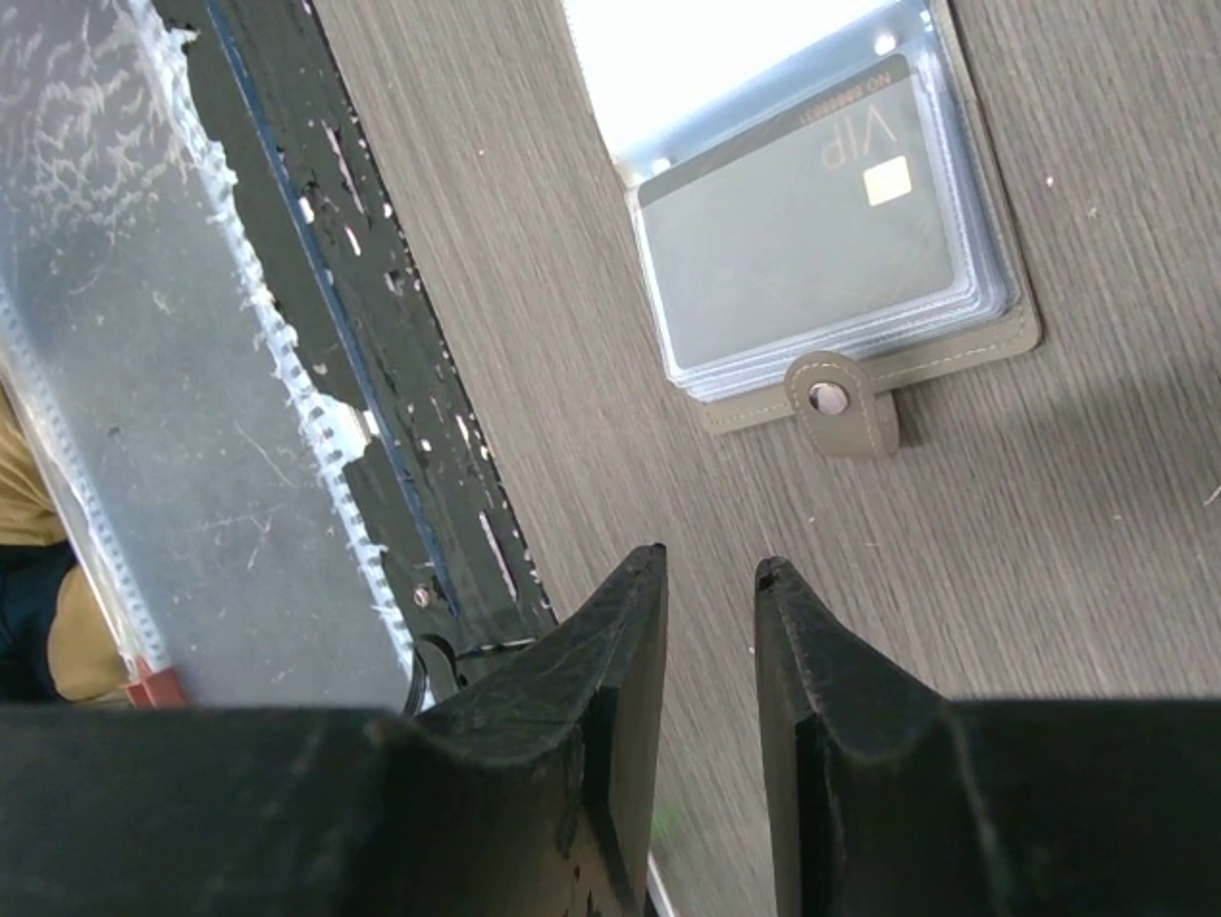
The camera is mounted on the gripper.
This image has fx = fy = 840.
What width must the gripper clear to close on the grey credit card at (x=798, y=232) in centimeters?
5.3

How much distance separates the camera from the grey credit card at (x=798, y=232) in centimeters?
20.7

